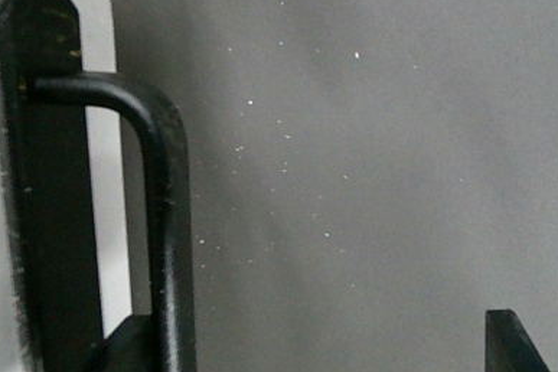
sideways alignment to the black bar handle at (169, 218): 1.4 in to the left.
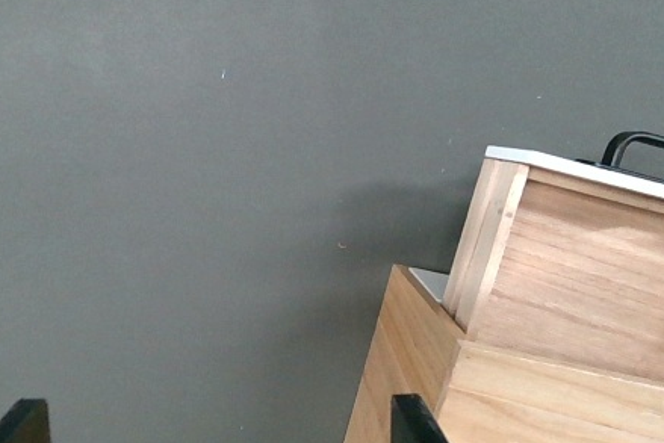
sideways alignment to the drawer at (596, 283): 11.1 in to the right.
